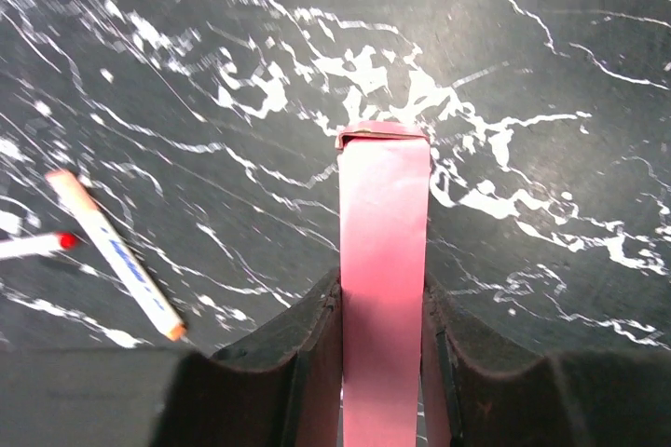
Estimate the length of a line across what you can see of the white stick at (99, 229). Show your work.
Real size ≈ 12.5 cm
Opposite edges: (56, 171), (179, 337)
Size in pixels = √((179 − 56)² + (337 − 171)²) = 207 px
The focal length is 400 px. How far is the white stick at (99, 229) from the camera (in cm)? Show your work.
Distance from the camera = focal length × real size ÷ size in pixels = 400 × 12.5 ÷ 207 = 24.2 cm
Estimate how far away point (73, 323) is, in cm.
26.7
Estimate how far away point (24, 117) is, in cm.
24.5
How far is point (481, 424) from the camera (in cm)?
5.4
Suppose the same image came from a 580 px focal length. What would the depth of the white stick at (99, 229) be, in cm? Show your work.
Distance from the camera = focal length × real size ÷ size in pixels = 580 × 12.5 ÷ 207 = 35.0 cm
